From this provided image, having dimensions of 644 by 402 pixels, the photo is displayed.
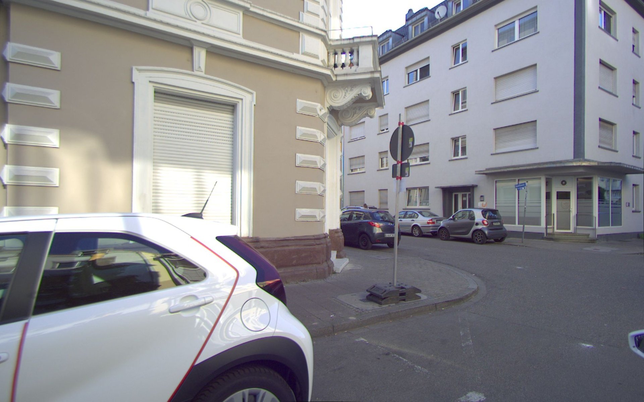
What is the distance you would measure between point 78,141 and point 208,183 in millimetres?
1999

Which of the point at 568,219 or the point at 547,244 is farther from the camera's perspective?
the point at 568,219

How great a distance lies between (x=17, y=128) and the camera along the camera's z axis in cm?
445

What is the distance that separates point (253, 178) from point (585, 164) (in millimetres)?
16004

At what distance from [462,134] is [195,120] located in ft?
57.2

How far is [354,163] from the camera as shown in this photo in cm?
2817

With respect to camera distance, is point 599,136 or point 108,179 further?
point 599,136

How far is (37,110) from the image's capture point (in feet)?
15.1

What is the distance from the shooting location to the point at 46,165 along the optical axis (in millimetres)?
4641

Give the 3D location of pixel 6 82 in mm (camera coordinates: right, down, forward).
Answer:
(-4247, -1545, 4408)

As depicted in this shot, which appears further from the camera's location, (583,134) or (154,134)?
(583,134)

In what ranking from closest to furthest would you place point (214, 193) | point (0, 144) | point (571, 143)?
point (0, 144)
point (214, 193)
point (571, 143)

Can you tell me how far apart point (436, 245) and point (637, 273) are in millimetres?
5959

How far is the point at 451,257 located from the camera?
33.1ft

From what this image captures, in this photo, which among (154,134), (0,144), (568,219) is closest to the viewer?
(0,144)

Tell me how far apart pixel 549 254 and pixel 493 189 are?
8.38m

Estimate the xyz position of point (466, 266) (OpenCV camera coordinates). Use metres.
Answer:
(3.77, 1.61, 8.75)

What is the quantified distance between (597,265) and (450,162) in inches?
484

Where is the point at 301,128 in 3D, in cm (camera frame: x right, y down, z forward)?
(-48, -147, 674)

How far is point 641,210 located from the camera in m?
19.2

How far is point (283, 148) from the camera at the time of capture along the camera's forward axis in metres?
6.63

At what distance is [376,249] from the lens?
11.6 metres

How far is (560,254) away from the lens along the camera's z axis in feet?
34.0
